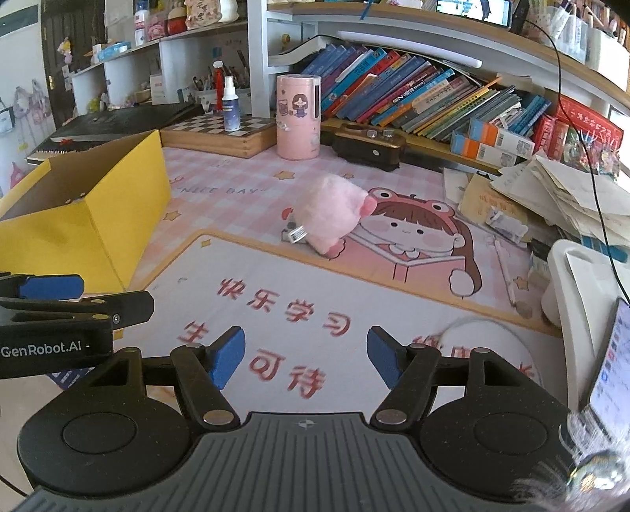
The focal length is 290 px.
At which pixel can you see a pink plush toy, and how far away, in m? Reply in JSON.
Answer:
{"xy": [329, 215], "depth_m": 0.296}

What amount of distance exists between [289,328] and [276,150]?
440mm

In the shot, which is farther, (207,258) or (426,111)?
(426,111)

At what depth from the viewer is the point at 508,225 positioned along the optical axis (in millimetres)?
385

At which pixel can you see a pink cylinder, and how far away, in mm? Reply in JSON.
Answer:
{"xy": [297, 116], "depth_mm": 486}

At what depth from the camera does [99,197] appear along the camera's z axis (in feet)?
0.76

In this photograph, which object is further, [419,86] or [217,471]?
[419,86]

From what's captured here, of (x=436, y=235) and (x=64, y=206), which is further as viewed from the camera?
(x=436, y=235)

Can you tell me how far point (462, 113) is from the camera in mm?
513

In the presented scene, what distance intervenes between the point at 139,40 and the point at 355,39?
0.79 m

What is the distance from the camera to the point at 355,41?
1.632 feet

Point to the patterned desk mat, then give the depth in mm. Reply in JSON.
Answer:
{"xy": [276, 276], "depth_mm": 310}

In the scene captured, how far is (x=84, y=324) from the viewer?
0.08m

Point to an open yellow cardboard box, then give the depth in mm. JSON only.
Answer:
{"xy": [95, 225], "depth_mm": 224}

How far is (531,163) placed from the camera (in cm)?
43.5

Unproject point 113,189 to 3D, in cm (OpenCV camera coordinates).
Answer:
(-20.2, -7.7, 25.8)

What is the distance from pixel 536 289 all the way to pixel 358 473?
0.38 metres

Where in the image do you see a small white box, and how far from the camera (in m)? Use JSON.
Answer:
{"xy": [293, 235], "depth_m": 0.301}

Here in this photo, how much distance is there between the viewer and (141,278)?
0.30 m

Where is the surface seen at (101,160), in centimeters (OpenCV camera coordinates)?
(-32.6, -16.3, 36.9)

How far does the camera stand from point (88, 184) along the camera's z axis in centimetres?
39.2

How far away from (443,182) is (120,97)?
4.141ft
